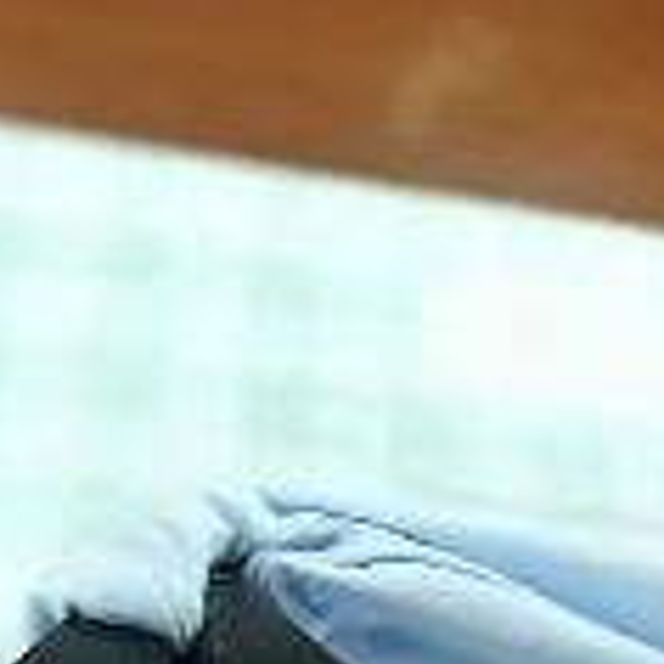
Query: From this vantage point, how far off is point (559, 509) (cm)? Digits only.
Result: 64.6
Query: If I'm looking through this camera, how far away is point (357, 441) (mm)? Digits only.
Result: 633
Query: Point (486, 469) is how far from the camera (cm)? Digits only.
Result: 64.6
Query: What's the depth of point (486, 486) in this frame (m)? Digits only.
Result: 0.641
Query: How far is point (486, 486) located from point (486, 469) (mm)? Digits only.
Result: 9
